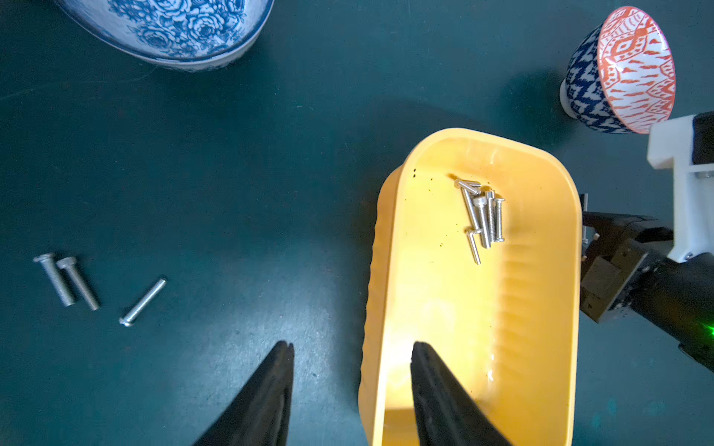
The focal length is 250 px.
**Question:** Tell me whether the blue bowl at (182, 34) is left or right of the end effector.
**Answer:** left

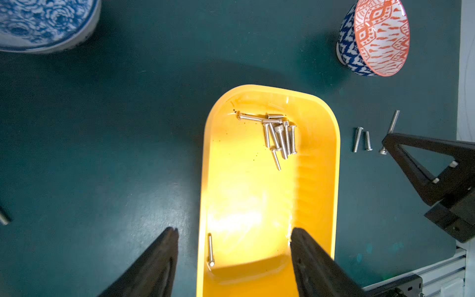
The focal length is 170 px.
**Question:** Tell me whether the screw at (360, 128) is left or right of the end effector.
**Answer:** right

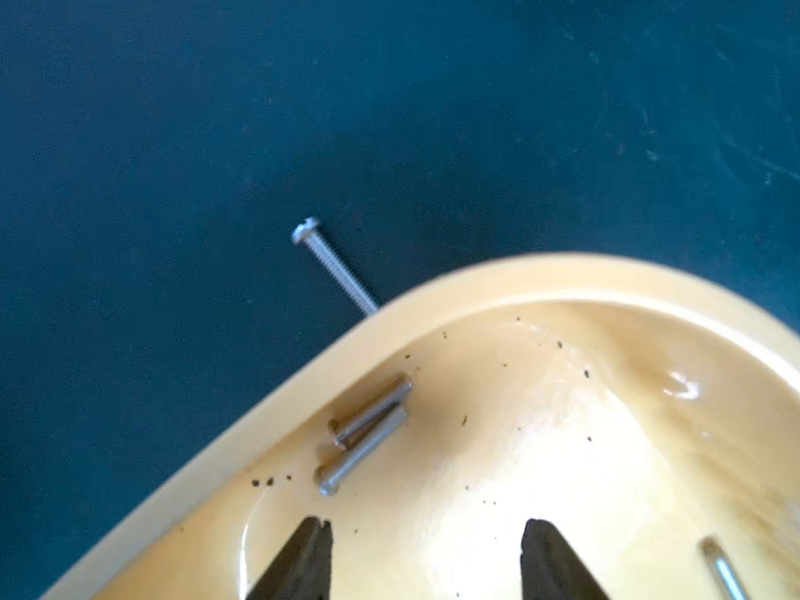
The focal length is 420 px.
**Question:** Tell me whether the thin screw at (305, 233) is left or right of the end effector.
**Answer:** left

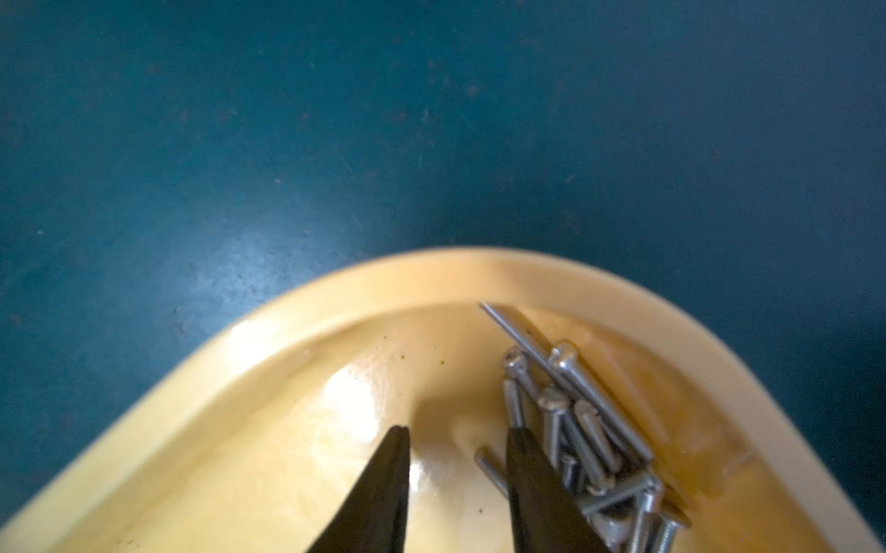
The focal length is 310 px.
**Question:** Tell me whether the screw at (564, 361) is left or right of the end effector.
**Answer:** right

